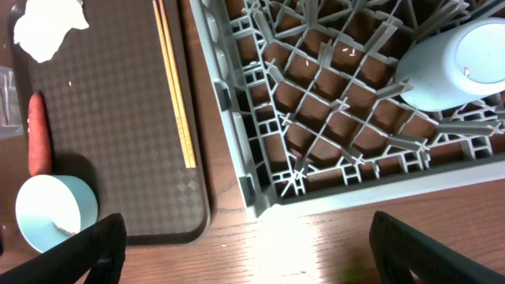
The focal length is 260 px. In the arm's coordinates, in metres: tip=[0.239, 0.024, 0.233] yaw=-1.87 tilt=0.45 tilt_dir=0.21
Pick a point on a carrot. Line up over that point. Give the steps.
Carrot: pixel (39, 144)
Going straight down, the gripper lands at: (292, 161)
Offset right in the image ≈ -0.389 m
Offset up in the image ≈ 0.014 m
Image right, in the arm's axes = (cos(yaw), sin(yaw)) = (cos(-1.87), sin(-1.87)) = (-0.295, -0.956)
Image up, in the arm's axes = (-sin(yaw), cos(yaw)) = (0.956, -0.295)
Move = offset right × image right + offset up × image up = -0.389 × (-0.295, -0.956) + 0.014 × (0.956, -0.295) = (0.128, 0.368) m
New position = tip + move = (0.239, 0.024) + (0.128, 0.368) = (0.367, 0.392) m
Distance to move = √(0.128² + 0.368²) = 0.390 m
Lined up before the move (within 0.02 m)? 0.390 ≥ 0.02, so no
